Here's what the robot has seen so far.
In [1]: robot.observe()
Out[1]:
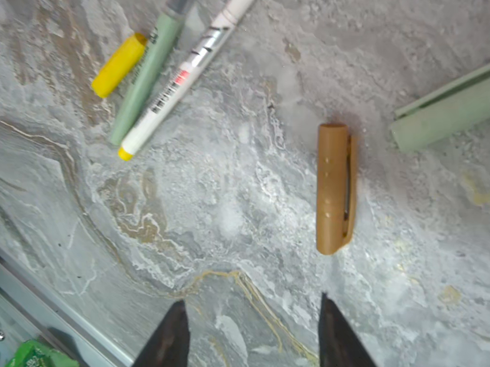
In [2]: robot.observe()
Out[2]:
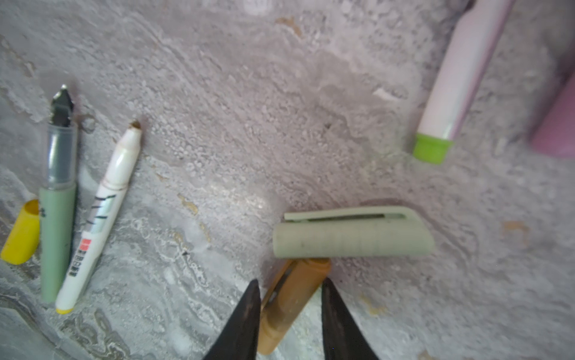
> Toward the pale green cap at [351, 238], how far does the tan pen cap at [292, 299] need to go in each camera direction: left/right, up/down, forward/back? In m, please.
right: 0.022 / up: 0.027 / back: 0.010
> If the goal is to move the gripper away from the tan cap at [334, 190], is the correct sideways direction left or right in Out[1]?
left
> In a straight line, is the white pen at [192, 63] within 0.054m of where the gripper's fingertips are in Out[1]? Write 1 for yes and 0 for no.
0
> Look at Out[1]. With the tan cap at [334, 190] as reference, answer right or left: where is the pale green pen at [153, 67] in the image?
left
